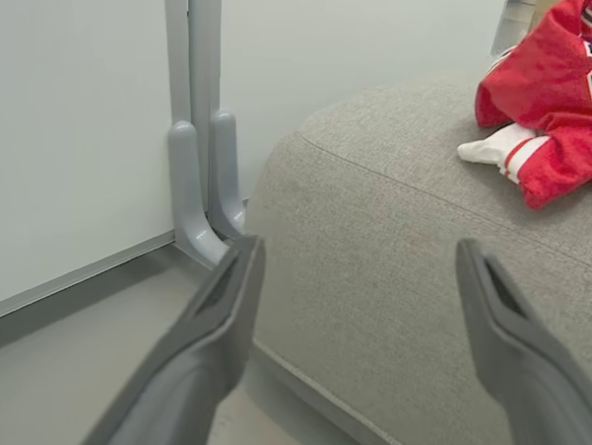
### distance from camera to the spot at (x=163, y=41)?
~0.580 m

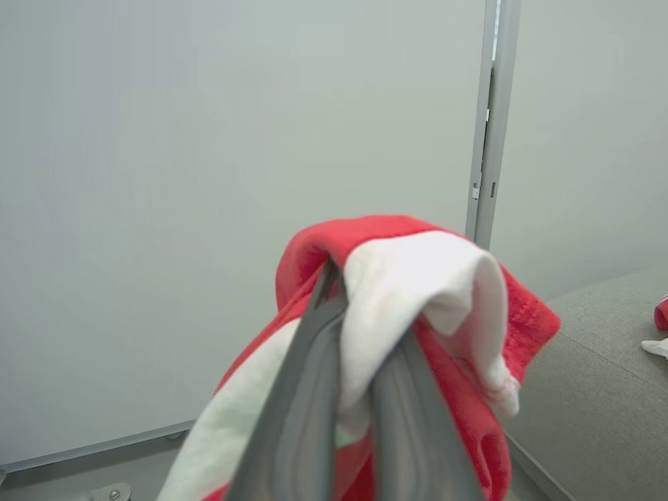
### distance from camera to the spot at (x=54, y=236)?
~0.493 m

